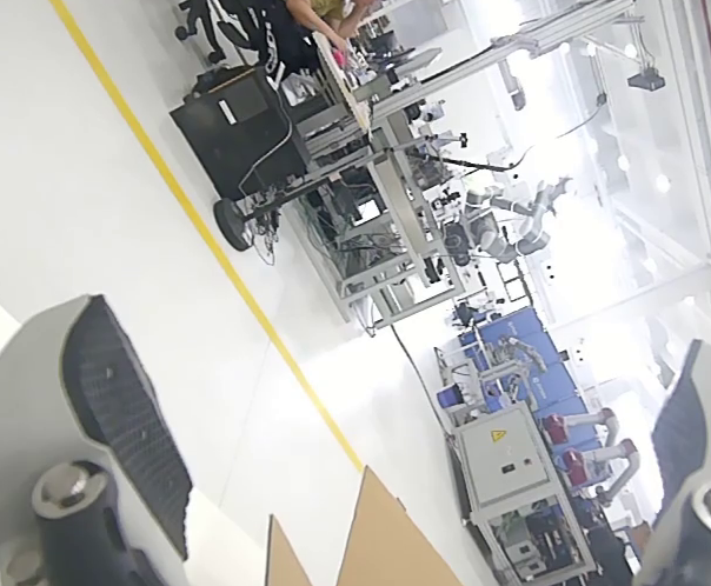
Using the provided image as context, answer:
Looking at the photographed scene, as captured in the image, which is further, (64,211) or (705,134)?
(705,134)

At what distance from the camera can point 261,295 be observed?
9.682 feet

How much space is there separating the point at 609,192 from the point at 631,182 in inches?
12.50

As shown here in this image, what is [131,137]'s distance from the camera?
236.7 centimetres

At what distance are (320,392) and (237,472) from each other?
1.12 meters

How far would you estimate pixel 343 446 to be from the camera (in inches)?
121.28

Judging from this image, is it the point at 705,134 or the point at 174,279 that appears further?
the point at 705,134

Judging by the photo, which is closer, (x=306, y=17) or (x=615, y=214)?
(x=306, y=17)

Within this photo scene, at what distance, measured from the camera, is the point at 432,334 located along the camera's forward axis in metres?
6.33

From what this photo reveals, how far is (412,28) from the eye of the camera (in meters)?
6.66

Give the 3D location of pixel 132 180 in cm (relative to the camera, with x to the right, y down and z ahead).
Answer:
(-83.6, -42.1, 223.1)

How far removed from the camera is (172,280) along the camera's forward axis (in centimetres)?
220.1

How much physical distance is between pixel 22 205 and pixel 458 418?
4614mm

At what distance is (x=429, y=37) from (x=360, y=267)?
370.3cm

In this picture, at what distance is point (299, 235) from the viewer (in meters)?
4.01

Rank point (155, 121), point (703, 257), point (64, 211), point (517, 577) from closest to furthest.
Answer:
point (64, 211)
point (155, 121)
point (517, 577)
point (703, 257)

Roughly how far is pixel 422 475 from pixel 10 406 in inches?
171.34

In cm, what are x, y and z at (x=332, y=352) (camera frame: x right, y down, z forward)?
(-14.4, 37.9, 363.3)

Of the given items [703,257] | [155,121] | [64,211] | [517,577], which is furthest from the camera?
[703,257]

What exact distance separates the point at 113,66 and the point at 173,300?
1.10 metres

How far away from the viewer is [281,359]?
2.86 meters

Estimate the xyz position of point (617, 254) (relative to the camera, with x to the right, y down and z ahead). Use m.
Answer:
(3.489, -0.522, 7.193)

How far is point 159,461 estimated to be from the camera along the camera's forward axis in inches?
4.71
